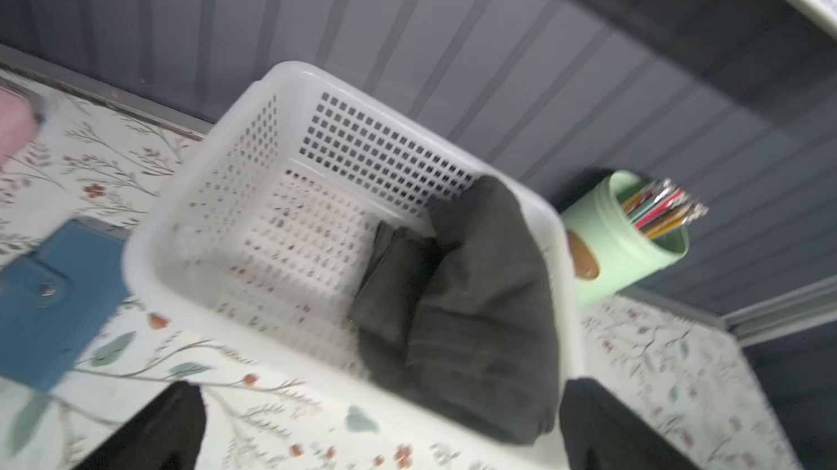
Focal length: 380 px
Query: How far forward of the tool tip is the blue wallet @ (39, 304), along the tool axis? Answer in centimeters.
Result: That'd be 13.5 cm.
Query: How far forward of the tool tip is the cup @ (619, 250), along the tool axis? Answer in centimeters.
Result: That'd be 25.6 cm.
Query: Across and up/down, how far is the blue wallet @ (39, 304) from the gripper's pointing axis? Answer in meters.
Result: The gripper should go 0.234 m left and 0.099 m down.
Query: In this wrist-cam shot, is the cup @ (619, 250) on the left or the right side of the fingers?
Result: Right for the cup @ (619, 250).
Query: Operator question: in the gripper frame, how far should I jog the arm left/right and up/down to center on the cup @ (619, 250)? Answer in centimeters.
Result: The alignment correction needed for the cup @ (619, 250) in the end effector's frame is 25.1 cm right and 14.5 cm down.
